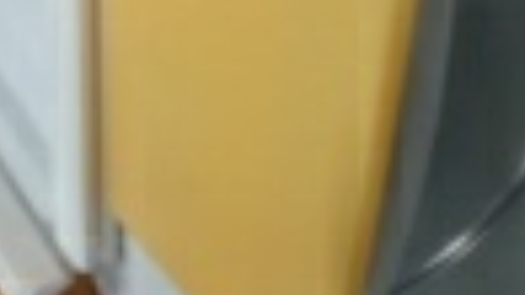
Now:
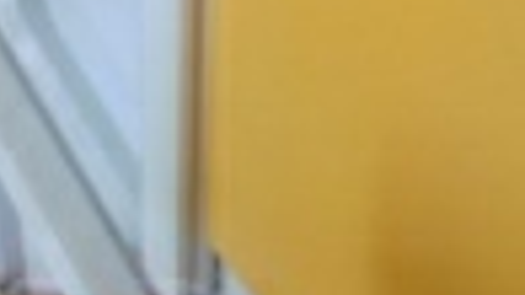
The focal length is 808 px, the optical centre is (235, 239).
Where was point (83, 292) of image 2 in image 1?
[1, 260]
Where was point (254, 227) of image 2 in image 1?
[147, 195]
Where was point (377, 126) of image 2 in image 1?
[234, 103]
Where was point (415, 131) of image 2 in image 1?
[259, 106]
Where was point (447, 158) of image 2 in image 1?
[281, 125]
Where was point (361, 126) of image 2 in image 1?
[223, 104]
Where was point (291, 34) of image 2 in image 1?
[169, 32]
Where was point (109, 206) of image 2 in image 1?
[24, 185]
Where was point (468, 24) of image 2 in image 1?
[289, 23]
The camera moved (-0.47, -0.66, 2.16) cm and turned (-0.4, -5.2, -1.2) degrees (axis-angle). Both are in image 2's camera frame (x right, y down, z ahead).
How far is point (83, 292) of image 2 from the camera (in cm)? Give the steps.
Same point in image 1: (1, 260)
Lens distortion: small
Without the rotation = (1, 260) rotated by (0.4, 5.2, 1.2) degrees = (78, 250)
Shift in y = 250 - 292 = -42 px
Pixels from centre = 250 - 239 = 11 px
Depth = (focal length * move down - pixels from centre * move ahead) / shift = (808 * (-0.66) - 11 * 2.16) / (-42) = (-533.28 - 23.76) / (-42) = -557.04 / (-42) = 13.3 cm
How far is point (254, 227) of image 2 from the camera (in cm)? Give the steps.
Same point in image 1: (147, 195)
Lens distortion: small
Without the rotation = (147, 195) rotated by (0.4, 5.2, 1.2) degrees = (222, 189)
Shift in y = 189 - 227 = -38 px
Pixels from centre = 189 - 239 = -50 px
Depth = (focal length * move down - pixels from centre * move ahead) / shift = (808 * (-0.66) - (-50) * 2.16) / (-38) = (-533.28 - (-108)) / (-38) = -425.28 / (-38) = 11.2 cm
